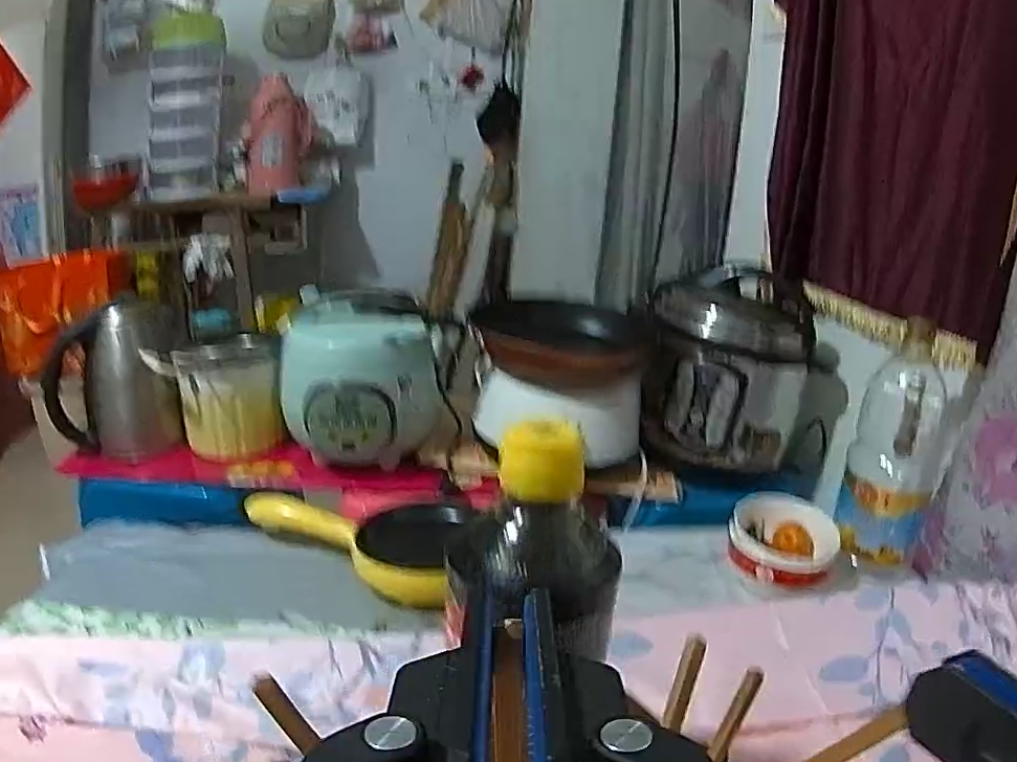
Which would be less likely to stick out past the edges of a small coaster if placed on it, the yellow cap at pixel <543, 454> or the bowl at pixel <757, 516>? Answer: The yellow cap.
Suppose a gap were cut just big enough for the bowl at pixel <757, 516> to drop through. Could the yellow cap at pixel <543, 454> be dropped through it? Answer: Yes.
